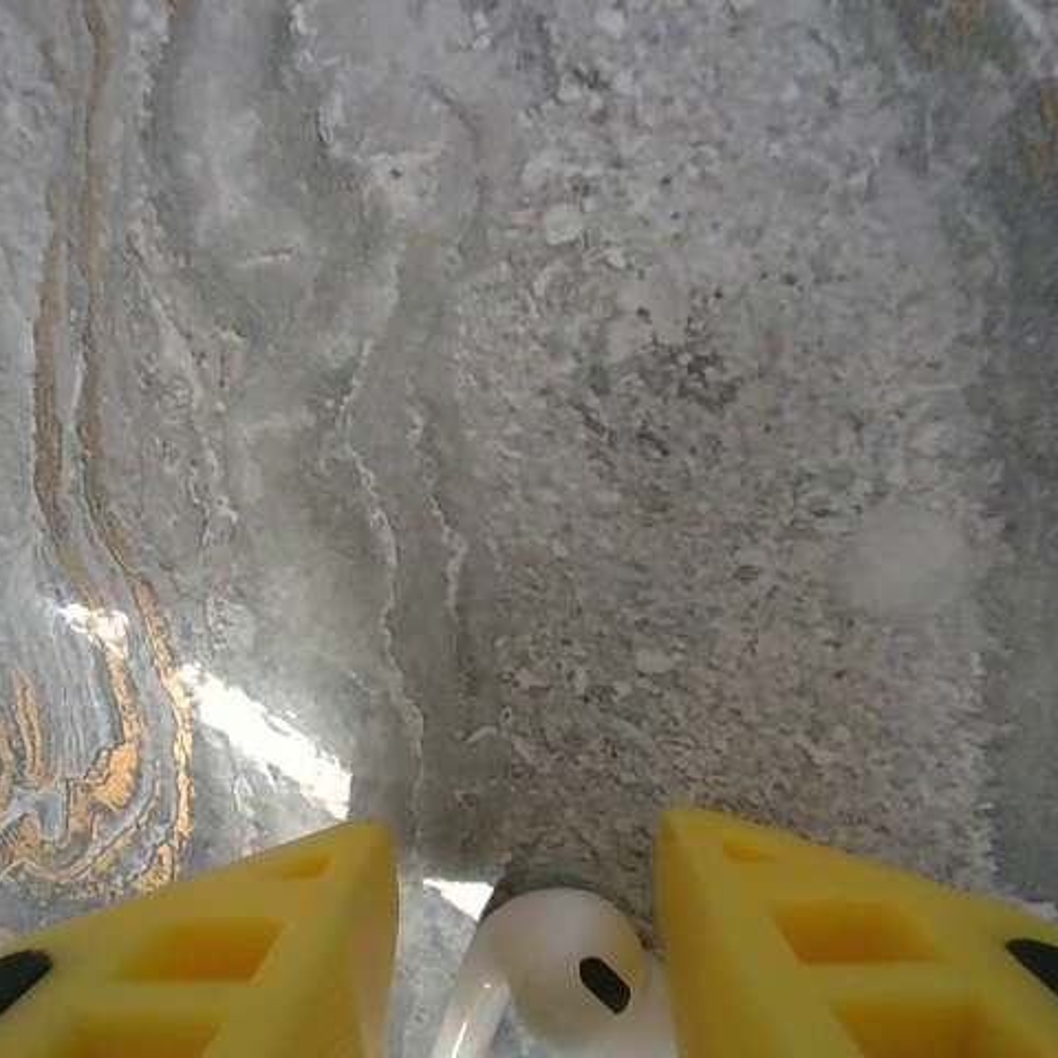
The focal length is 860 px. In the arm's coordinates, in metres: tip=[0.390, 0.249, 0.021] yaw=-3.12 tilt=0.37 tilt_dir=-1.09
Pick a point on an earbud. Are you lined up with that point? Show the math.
Earbud: at (567, 975)
Spot straight below the gripper: (530, 839)
Error right in the image ~ 0.006 m
Error up in the image ~ -0.012 m
Image right, in the arm's axes = (cos(yaw), sin(yaw)) = (cos(-3.12), sin(-3.12)) = (-1.000, -0.022)
Image up, in the arm's axes = (-sin(yaw), cos(yaw)) = (0.022, -1.000)
Move = error right * image right + error up * image up = 0.006 * (-1.000, -0.022) + (-0.012) * (0.022, -1.000) = (-0.006, 0.012) m
Target = tip + move = (0.390, 0.249) + (-0.006, 0.012) = (0.384, 0.261) m
Length of the move = sqrt((-0.006)**2 + 0.012**2) = 0.013 m
Lined up (within 0.02 m)? 0.013 < 0.02, so yes
